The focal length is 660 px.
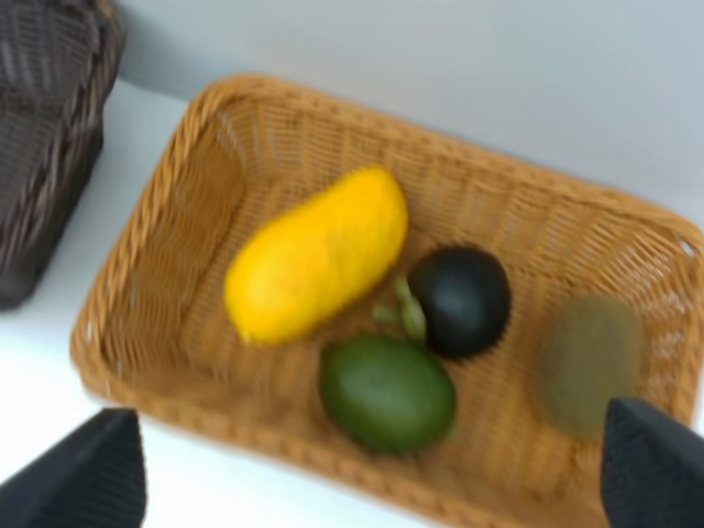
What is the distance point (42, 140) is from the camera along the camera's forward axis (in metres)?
0.399

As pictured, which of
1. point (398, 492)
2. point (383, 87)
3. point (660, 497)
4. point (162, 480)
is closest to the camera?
point (660, 497)

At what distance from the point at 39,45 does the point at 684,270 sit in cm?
40.1

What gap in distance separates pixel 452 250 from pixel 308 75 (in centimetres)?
13.9

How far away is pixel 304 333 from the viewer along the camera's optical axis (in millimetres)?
369

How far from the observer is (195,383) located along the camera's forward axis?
1.193ft

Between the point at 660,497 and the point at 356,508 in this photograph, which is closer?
the point at 660,497

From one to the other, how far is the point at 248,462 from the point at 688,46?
1.018ft

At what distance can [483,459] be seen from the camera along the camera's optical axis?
0.392 metres

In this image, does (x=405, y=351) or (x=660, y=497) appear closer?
(x=660, y=497)

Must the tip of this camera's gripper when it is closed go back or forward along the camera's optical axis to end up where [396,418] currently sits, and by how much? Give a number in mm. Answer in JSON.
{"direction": "forward", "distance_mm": 217}

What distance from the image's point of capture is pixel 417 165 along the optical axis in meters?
0.406

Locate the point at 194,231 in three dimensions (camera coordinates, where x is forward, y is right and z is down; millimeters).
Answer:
(392, -93, -22)

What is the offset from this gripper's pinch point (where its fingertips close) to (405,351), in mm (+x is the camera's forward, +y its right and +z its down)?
(230, 24, 13)

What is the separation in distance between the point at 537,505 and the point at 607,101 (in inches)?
8.72

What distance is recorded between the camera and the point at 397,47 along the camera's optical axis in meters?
0.368

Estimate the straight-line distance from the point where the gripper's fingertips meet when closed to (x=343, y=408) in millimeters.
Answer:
228

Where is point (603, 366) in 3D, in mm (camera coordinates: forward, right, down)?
(368, 139, 54)

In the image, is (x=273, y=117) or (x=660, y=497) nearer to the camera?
(x=660, y=497)

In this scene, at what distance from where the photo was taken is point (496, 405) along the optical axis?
0.404m

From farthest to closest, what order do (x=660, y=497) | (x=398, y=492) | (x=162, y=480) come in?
(x=398, y=492)
(x=162, y=480)
(x=660, y=497)

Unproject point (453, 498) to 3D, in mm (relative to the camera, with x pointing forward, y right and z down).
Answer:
(319, 49, 110)

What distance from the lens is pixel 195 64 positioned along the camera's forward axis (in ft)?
1.400

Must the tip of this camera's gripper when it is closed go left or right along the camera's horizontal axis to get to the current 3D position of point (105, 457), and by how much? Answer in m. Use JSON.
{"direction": "left", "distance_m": 0.041}

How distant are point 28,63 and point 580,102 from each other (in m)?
0.324

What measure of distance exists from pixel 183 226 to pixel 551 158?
0.225 m

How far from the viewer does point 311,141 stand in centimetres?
41.4
